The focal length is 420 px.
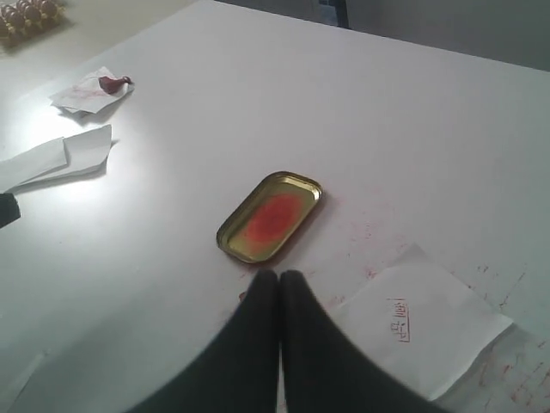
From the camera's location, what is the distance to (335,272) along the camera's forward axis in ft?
1.395

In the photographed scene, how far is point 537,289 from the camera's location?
36.7cm

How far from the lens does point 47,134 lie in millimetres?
777

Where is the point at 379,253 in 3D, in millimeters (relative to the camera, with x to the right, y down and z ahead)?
(106, 65, 429)

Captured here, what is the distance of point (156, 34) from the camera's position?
1.014 metres

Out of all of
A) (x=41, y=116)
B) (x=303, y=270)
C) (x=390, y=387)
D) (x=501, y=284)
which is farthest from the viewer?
(x=41, y=116)

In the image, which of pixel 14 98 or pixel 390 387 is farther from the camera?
pixel 14 98

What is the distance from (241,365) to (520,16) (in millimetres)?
1147

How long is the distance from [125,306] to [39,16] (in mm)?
1154

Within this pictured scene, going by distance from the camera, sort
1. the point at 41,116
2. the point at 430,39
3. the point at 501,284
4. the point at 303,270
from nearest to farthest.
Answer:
the point at 501,284
the point at 303,270
the point at 41,116
the point at 430,39

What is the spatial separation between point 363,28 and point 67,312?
118.7cm

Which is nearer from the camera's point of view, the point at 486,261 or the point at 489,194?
the point at 486,261

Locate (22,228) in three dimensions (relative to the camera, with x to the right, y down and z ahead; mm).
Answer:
(-350, 55, 595)

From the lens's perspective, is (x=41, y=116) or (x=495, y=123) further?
(x=41, y=116)

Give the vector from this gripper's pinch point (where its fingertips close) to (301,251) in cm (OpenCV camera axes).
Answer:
(2.8, 3.4, 33.4)

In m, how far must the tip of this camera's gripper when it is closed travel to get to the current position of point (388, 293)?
0.300

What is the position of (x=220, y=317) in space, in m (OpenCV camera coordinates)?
(-0.053, 0.127, 0.420)

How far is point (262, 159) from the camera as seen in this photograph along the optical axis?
0.583 metres

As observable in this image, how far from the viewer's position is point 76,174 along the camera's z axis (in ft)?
2.156

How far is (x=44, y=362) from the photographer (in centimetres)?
43.1

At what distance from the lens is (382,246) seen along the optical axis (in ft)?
1.423

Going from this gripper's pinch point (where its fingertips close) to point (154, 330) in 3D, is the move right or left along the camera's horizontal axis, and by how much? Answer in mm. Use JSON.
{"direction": "left", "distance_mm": 122}

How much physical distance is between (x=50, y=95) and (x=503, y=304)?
0.907 meters

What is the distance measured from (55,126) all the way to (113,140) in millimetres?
164

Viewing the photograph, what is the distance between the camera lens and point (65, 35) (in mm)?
1172

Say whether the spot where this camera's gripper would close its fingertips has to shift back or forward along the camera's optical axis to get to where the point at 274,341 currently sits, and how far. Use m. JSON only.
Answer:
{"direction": "back", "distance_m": 0.025}

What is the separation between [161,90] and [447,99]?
50.1 centimetres
